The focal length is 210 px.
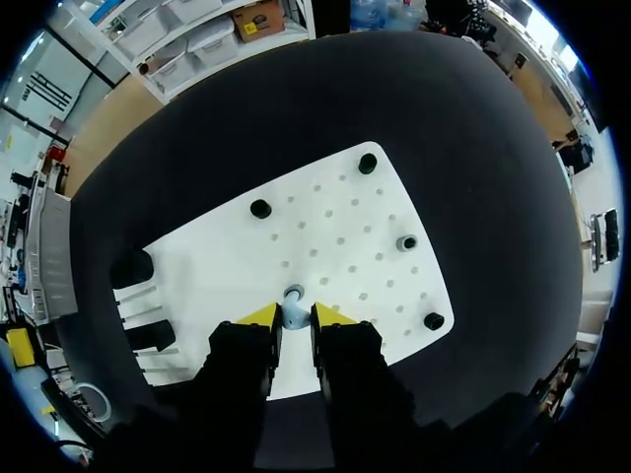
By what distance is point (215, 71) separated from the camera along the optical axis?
101.7 cm

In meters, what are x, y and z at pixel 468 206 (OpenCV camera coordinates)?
(0.137, -0.020, 0.132)

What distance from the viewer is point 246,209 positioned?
0.147m

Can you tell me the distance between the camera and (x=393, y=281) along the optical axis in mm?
127

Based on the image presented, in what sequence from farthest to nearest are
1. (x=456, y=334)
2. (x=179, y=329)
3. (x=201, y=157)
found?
1. (x=201, y=157)
2. (x=179, y=329)
3. (x=456, y=334)

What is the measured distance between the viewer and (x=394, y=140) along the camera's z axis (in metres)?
0.148

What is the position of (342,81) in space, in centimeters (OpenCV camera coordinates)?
(3.8, -14.6, 16.4)

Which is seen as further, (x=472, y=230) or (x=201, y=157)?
(x=201, y=157)

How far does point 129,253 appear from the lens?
11.7 cm

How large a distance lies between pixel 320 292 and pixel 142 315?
0.565 ft

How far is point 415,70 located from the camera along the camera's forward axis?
15.8 cm

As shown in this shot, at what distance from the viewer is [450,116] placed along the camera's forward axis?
0.478 ft

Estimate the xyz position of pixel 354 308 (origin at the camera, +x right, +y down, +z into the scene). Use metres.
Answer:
(0.033, 0.052, 0.127)

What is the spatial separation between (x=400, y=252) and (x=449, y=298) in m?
0.058

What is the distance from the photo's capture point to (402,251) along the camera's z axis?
0.128 meters

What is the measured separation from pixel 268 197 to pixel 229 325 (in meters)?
0.092

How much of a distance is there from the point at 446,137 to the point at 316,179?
0.130 metres

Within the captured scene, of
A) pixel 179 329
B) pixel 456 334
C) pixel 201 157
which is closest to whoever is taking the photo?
pixel 456 334

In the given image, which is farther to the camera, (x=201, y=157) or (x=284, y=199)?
(x=201, y=157)

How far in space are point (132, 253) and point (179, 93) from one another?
5.064 ft

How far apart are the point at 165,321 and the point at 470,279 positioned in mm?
248

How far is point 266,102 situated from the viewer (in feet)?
0.555

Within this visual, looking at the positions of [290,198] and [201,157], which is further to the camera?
[201,157]
